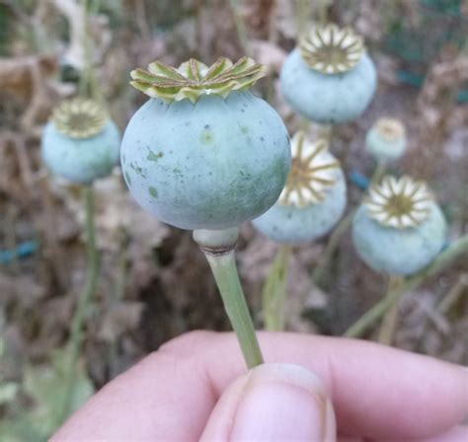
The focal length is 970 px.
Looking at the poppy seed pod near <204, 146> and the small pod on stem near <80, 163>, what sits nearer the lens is the poppy seed pod.
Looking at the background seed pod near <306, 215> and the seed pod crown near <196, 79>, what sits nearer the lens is the seed pod crown.
